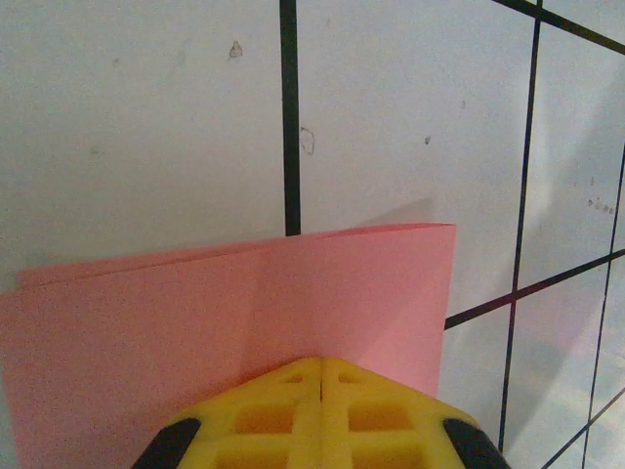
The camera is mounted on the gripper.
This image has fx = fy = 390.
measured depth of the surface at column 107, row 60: 6 centimetres
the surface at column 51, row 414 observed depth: 6 centimetres
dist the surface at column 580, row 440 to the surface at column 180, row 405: 25 centimetres
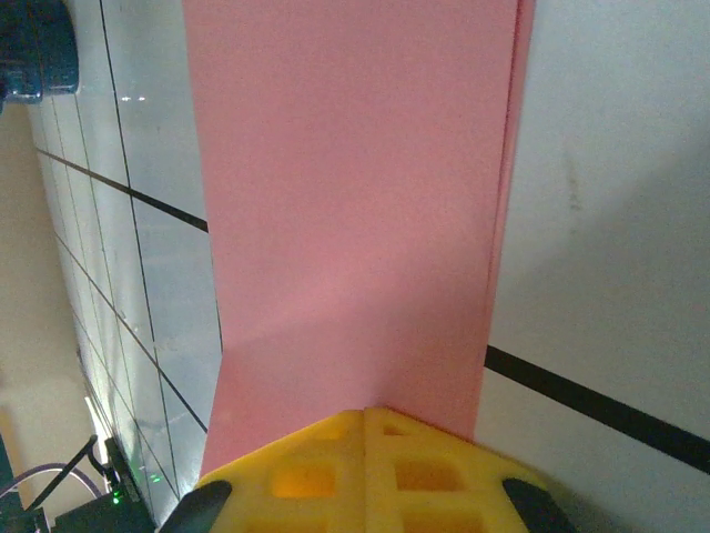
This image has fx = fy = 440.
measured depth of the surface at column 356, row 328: 8 centimetres
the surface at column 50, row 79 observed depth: 25 centimetres
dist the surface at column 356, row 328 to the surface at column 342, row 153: 3 centimetres
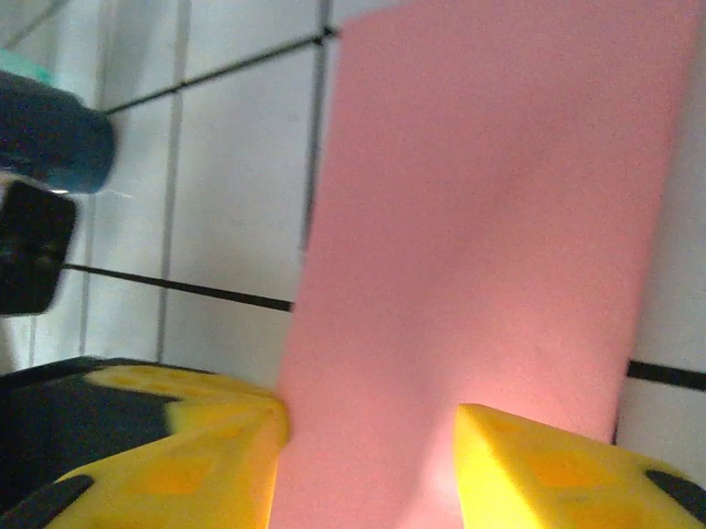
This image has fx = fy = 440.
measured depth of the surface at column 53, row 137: 23 centimetres
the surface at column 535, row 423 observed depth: 8 centimetres
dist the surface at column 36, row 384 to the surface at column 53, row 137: 16 centimetres
